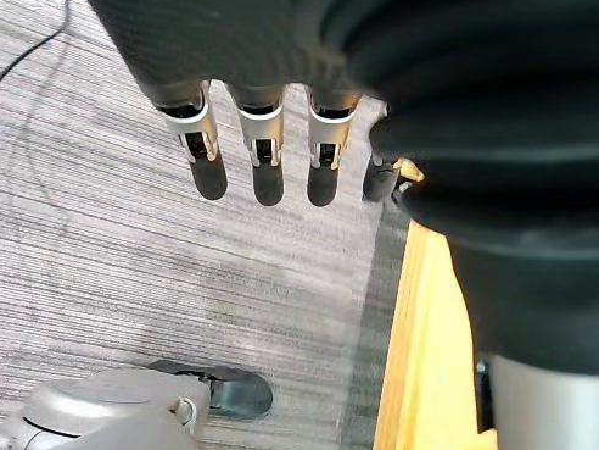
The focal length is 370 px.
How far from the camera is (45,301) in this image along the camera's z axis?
488 millimetres

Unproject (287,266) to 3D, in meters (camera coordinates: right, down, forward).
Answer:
(-0.019, 0.068, 0.600)

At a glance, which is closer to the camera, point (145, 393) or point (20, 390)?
point (145, 393)

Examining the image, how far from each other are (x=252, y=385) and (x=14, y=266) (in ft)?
1.175

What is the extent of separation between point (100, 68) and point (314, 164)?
558 millimetres

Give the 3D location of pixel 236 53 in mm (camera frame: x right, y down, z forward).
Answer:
(-13, -36, 82)

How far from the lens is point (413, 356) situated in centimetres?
40.6

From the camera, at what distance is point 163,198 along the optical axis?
1.867 feet

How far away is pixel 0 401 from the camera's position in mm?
443

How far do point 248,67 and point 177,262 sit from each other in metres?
0.503

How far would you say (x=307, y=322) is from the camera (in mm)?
586

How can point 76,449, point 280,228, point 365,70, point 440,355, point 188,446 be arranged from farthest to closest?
point 280,228 > point 440,355 > point 188,446 > point 76,449 > point 365,70

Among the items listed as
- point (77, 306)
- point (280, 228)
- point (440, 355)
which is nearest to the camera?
point (440, 355)

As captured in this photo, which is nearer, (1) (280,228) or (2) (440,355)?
(2) (440,355)

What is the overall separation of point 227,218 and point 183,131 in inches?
17.72

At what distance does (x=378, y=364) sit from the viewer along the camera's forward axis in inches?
23.95

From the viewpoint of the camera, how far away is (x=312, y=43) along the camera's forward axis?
7.2cm

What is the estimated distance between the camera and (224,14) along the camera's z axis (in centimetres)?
7.0

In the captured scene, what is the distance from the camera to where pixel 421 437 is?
381 millimetres

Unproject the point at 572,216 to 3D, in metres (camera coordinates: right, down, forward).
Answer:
(0.032, -0.001, 0.043)

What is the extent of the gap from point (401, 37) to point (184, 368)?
1.751 feet

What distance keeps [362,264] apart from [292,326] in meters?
0.168

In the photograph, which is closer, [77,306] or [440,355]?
[440,355]
